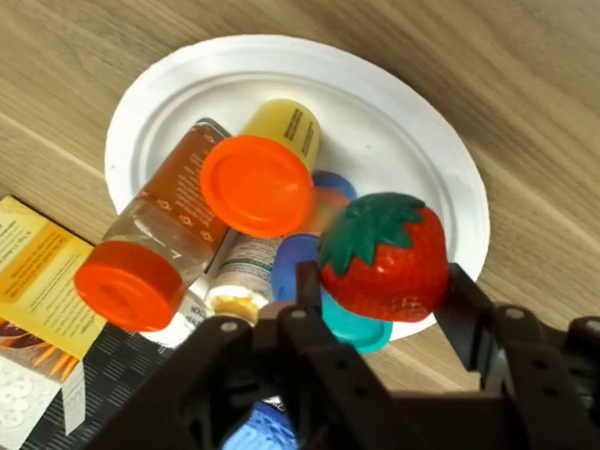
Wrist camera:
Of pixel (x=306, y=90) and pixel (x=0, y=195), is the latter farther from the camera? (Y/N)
Y
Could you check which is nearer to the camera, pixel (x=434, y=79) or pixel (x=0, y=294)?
pixel (x=434, y=79)
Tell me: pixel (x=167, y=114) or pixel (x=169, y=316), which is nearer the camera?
Pixel (x=169, y=316) is the nearer one.
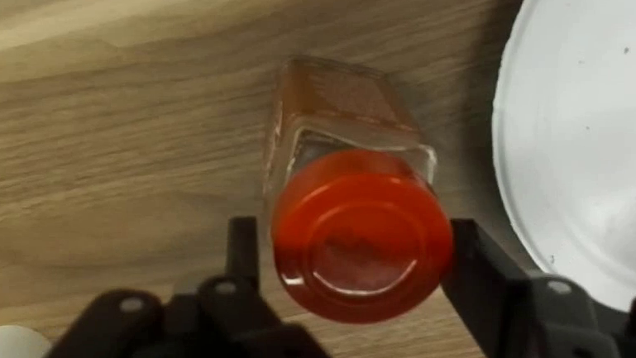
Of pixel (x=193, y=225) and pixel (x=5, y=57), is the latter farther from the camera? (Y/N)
N
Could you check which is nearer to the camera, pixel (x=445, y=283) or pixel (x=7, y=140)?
pixel (x=445, y=283)
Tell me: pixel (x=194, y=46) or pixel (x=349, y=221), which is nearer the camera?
Pixel (x=349, y=221) is the nearer one.
